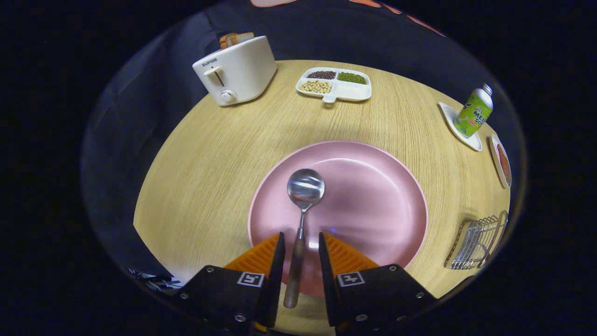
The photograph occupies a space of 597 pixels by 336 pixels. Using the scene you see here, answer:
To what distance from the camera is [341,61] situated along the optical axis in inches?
15.90

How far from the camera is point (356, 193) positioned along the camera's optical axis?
0.181m

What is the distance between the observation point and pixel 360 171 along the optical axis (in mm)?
189

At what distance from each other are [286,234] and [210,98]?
0.458 metres

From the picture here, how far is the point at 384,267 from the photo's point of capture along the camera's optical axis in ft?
0.217

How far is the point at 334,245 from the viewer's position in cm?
11.8

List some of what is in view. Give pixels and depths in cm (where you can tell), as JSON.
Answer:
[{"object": "metal spoon", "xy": [305, 186], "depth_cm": 17.7}, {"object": "small dish", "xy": [503, 161]}, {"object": "pink plate", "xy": [373, 196], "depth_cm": 17.6}, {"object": "round wooden table", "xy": [210, 163], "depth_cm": 24.2}, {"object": "white toaster", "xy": [235, 70], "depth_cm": 19.8}, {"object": "green bottle", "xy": [475, 112]}]

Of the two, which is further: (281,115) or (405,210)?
(281,115)

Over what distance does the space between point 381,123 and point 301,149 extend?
6.34 inches

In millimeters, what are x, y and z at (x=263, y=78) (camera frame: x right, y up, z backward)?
(-86, 245, -271)

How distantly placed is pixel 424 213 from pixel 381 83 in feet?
1.171

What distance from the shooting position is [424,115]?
8.91 inches

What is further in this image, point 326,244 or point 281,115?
point 281,115

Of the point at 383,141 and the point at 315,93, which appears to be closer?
the point at 383,141

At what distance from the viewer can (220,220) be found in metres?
0.197

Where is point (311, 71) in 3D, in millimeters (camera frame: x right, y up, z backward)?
(26, 313, -316)

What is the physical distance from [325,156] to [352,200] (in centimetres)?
7.4

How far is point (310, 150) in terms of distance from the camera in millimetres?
186
